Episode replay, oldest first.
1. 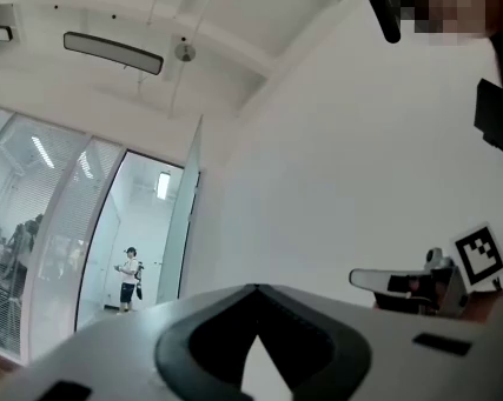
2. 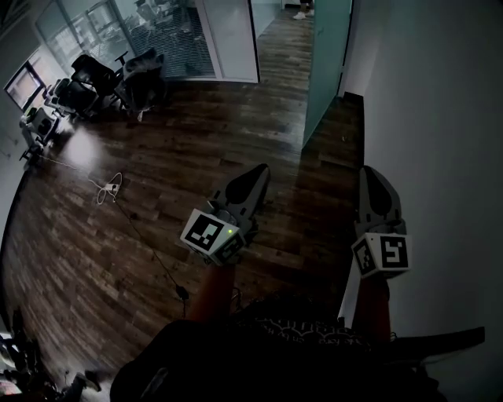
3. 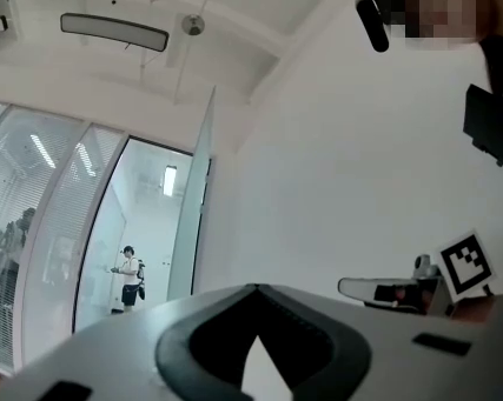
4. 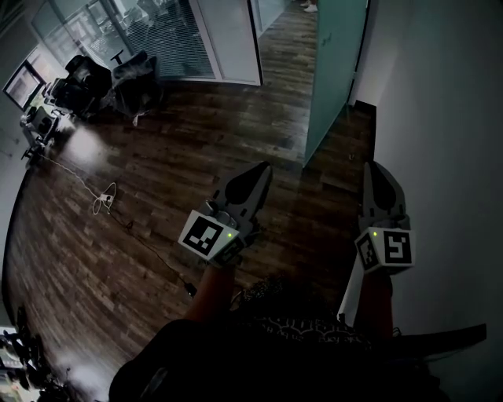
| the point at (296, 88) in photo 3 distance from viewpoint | 1.30 m |
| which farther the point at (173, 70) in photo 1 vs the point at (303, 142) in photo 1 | The point at (173, 70) in photo 1 |
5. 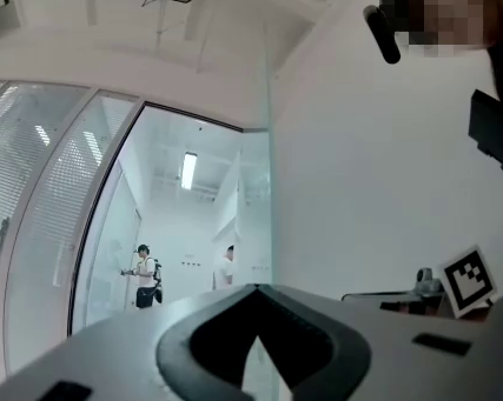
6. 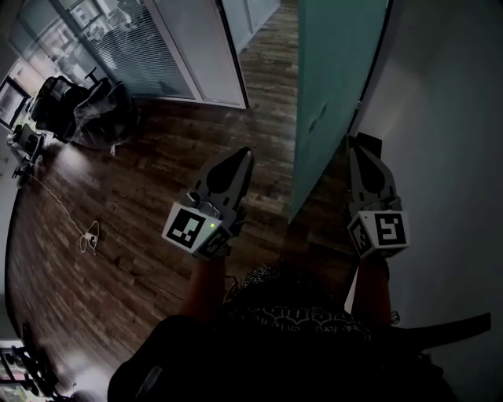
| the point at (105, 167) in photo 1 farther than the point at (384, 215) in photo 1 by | 1.03 m |
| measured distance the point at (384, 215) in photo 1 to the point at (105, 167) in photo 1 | 2.23 m |
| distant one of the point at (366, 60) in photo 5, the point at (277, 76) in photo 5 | The point at (277, 76) in photo 5 |
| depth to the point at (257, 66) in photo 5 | 2.14 m |
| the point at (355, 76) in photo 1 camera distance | 0.76 m |
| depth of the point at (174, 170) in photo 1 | 2.00 m |
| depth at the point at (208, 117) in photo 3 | 1.00 m |
